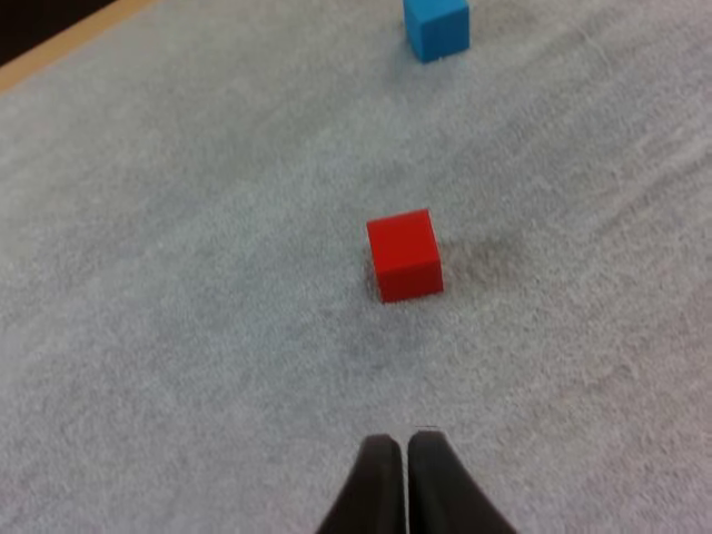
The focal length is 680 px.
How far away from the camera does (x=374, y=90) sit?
20.41 inches

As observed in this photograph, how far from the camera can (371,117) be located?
505 millimetres

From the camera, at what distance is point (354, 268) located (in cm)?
43.7

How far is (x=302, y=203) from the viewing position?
47.2 cm

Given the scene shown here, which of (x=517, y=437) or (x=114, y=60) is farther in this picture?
(x=114, y=60)

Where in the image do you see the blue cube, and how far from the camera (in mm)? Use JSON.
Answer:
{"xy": [436, 27], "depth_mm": 499}

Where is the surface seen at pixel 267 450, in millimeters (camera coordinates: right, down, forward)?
(-58, 96, 382)

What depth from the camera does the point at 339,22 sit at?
1.853 feet

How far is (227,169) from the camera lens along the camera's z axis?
1.633 feet

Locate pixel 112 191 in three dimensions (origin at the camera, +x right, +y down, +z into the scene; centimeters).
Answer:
(-18.9, -6.4, 50.2)

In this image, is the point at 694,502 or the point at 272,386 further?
the point at 272,386

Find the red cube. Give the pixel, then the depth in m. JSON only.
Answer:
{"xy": [404, 254], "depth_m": 0.391}

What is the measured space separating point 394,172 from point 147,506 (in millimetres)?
263

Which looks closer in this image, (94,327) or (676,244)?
(676,244)

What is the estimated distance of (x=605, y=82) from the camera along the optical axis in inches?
19.22

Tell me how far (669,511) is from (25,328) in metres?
0.399

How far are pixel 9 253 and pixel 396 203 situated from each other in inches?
10.91

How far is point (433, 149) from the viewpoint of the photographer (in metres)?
0.479

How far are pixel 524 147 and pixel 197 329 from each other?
25.1cm
